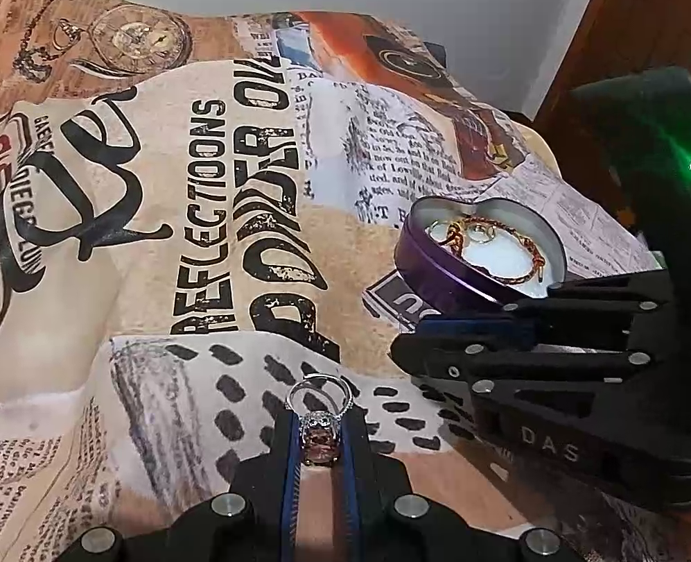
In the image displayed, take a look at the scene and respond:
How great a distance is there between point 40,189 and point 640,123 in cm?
25.8

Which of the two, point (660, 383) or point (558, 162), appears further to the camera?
point (558, 162)

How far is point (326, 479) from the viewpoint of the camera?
11.3cm

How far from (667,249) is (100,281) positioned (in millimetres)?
191

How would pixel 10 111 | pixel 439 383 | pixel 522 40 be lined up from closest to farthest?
pixel 439 383 < pixel 10 111 < pixel 522 40

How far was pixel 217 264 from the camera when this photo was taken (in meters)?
0.181

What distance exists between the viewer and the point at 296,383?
0.454 feet

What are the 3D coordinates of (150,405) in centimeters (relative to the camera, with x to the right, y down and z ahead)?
(-5.2, 3.3, 10.1)

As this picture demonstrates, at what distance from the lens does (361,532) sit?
73 mm

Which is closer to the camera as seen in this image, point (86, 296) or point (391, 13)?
point (86, 296)

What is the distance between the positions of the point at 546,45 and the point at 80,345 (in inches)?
92.53

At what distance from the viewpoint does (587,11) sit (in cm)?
152.0

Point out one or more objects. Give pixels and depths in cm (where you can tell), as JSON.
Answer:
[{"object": "silver ring", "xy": [319, 418]}, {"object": "cloth", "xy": [113, 258], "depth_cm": 16.8}]

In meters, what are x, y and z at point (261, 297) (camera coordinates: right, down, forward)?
(-0.032, 0.006, 0.161)

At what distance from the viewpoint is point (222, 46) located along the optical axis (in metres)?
0.490

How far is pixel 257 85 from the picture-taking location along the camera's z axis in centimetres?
28.9

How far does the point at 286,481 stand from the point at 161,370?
51 mm

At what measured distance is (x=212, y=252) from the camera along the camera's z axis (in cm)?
19.1
